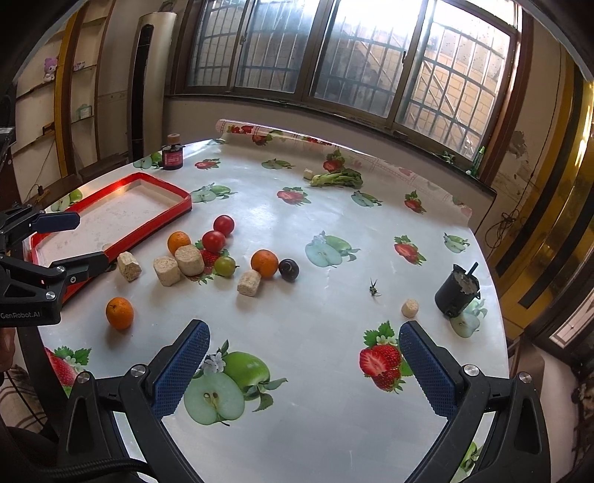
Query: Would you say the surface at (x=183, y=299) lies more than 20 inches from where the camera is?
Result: no
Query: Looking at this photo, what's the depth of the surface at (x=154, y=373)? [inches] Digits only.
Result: 2.4
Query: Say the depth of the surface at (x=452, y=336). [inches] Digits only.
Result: 10.9
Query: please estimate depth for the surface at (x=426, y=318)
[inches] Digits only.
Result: 11.7
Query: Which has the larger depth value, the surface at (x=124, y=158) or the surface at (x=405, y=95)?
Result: surface at (x=124, y=158)
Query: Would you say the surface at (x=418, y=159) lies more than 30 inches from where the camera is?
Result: yes
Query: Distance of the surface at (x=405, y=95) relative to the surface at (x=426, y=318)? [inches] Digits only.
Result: 54.2
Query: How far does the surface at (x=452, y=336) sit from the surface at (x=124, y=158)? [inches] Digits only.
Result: 79.4
